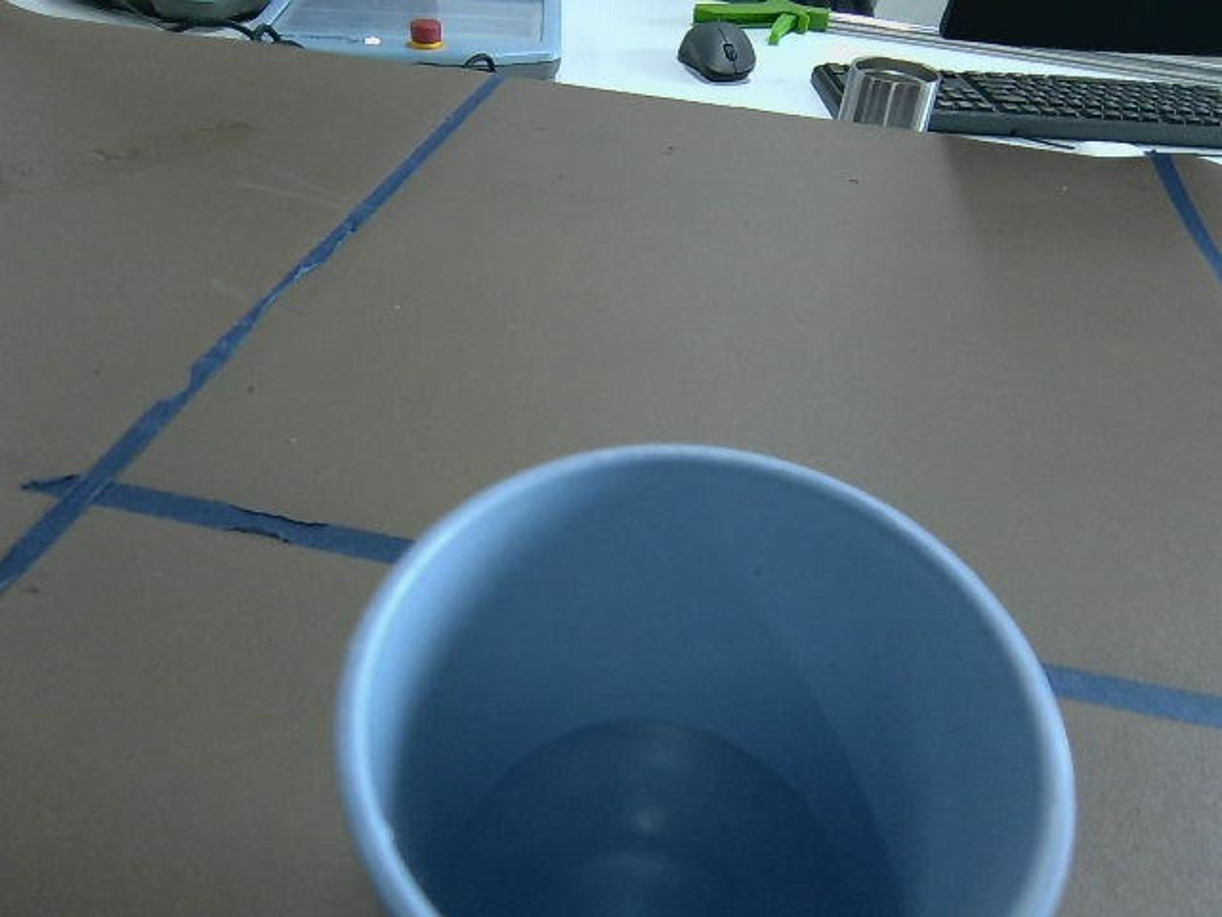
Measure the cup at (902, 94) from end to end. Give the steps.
Physical size ~ 5.6 cm
Edge pixels: (847, 86), (935, 100)
Size in the image = sqrt((935 - 847)**2 + (100 - 86)**2) = 89 px
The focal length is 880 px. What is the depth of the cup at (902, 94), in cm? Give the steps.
Depth = focal length * physical size / size in the image = 880 * 5.6 / 89 = 55.4 cm
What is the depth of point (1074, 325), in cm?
37.4
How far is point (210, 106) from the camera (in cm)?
49.5
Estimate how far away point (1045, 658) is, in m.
0.24
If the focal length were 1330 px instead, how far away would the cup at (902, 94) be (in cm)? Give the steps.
Depth = focal length * physical size / size in the image = 1330 * 5.6 / 89 = 83.7 cm
